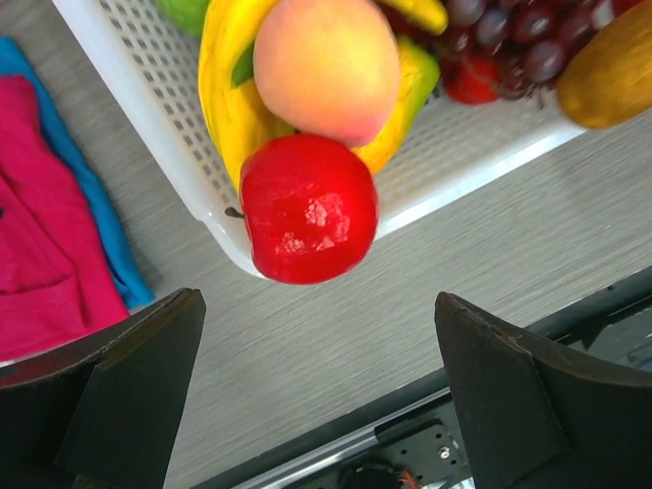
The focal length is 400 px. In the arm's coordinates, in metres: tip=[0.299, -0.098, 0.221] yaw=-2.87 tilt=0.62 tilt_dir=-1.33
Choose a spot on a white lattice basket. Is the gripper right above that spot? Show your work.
White lattice basket: pixel (458, 148)
Spot straight below the gripper: (317, 263)
Error right in the image ≈ 0.095 m
Error up in the image ≈ 0.051 m
Image right, in the arm's axes = (cos(yaw), sin(yaw)) = (cos(-2.87), sin(-2.87)) = (-0.963, -0.268)
Image up, in the arm's axes = (-sin(yaw), cos(yaw)) = (0.268, -0.963)
Move = error right × image right + error up × image up = 0.095 × (-0.963, -0.268) + 0.051 × (0.268, -0.963) = (-0.078, -0.075) m
New position = tip + move = (0.299, -0.098) + (-0.078, -0.075) = (0.221, -0.173) m
Distance to move = √((-0.078)² + (-0.075)²) = 0.108 m
Lined up (within 0.02 m)? 0.108 ≥ 0.02, so no
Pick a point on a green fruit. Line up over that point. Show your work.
Green fruit: pixel (186, 14)
Spot straight below the gripper: (317, 263)
Error right in the image ≈ -0.080 m
Error up in the image ≈ 0.133 m
Image right, in the arm's axes = (cos(yaw), sin(yaw)) = (cos(-2.87), sin(-2.87)) = (-0.963, -0.268)
Image up, in the arm's axes = (-sin(yaw), cos(yaw)) = (0.268, -0.963)
Move = error right × image right + error up × image up = -0.080 × (-0.963, -0.268) + 0.133 × (0.268, -0.963) = (0.113, -0.107) m
New position = tip + move = (0.299, -0.098) + (0.113, -0.107) = (0.412, -0.205) m
Distance to move = √(0.113² + (-0.107)²) = 0.156 m
Lined up before the move (within 0.02 m)? 0.156 ≥ 0.02, so no
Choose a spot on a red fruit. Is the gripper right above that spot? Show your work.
Red fruit: pixel (309, 198)
Spot straight below the gripper: (317, 263)
Error right in the image ≈ -0.004 m
Error up in the image ≈ 0.031 m
Image right, in the arm's axes = (cos(yaw), sin(yaw)) = (cos(-2.87), sin(-2.87)) = (-0.963, -0.268)
Image up, in the arm's axes = (-sin(yaw), cos(yaw)) = (0.268, -0.963)
Move = error right × image right + error up × image up = -0.004 × (-0.963, -0.268) + 0.031 × (0.268, -0.963) = (0.012, -0.029) m
New position = tip + move = (0.299, -0.098) + (0.012, -0.029) = (0.311, -0.127) m
Distance to move = √(0.012² + (-0.029)²) = 0.031 m
Lined up (within 0.02 m)? 0.031 ≥ 0.02, so no
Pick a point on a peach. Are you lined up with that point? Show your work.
Peach: pixel (327, 70)
Spot straight below the gripper: (317, 263)
Error right in the image ≈ 0.005 m
Error up in the image ≈ 0.087 m
Image right, in the arm's axes = (cos(yaw), sin(yaw)) = (cos(-2.87), sin(-2.87)) = (-0.963, -0.268)
Image up, in the arm's axes = (-sin(yaw), cos(yaw)) = (0.268, -0.963)
Move = error right × image right + error up × image up = 0.005 × (-0.963, -0.268) + 0.087 × (0.268, -0.963) = (0.019, -0.085) m
New position = tip + move = (0.299, -0.098) + (0.019, -0.085) = (0.318, -0.183) m
Distance to move = √(0.019² + (-0.085)²) = 0.087 m
Lined up (within 0.02 m)? 0.087 ≥ 0.02, so no
